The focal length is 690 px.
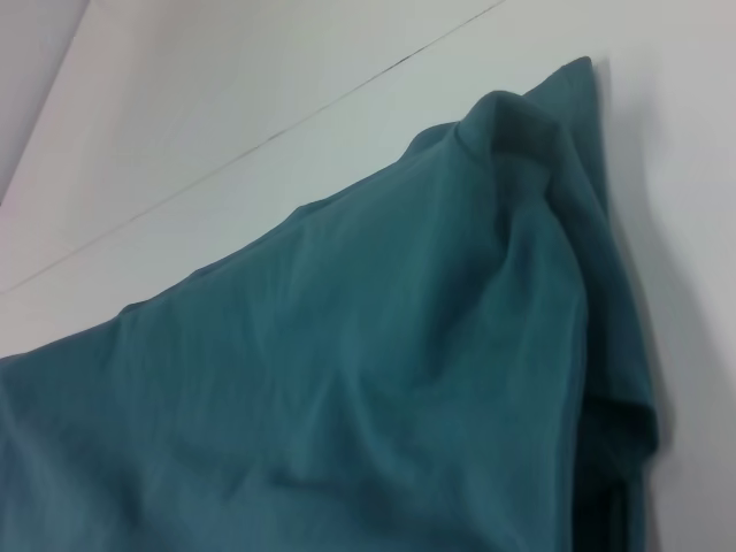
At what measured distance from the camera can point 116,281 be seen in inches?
21.83

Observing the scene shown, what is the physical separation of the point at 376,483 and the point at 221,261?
21.7cm

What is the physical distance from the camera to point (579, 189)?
10.70 inches

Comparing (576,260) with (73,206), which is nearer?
(576,260)

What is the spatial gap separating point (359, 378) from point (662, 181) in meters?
0.144

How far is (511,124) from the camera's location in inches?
11.16

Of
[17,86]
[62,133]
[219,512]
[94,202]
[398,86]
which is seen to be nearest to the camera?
[219,512]

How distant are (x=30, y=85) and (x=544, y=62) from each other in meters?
0.905

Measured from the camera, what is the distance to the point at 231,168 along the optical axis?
50.5 cm

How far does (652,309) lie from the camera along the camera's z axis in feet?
0.777

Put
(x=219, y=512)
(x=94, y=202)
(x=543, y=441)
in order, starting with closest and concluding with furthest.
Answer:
1. (x=543, y=441)
2. (x=219, y=512)
3. (x=94, y=202)

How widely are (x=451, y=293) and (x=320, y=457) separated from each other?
0.301 feet

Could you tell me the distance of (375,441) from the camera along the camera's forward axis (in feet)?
0.925

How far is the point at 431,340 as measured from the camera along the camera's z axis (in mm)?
281

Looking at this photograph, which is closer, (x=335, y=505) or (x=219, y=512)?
(x=335, y=505)

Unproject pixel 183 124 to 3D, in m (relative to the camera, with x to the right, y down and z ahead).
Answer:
(-0.166, -0.135, 0.610)

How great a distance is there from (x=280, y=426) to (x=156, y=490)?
0.095m

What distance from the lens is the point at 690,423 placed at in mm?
212

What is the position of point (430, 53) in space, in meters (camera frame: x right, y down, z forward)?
(0.032, -0.128, 0.396)

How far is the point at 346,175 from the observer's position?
0.398 metres

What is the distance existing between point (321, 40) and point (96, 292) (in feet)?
0.891

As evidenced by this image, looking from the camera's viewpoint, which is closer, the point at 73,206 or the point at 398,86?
the point at 398,86

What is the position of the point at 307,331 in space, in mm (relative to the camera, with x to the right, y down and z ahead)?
(-33, 26, 340)
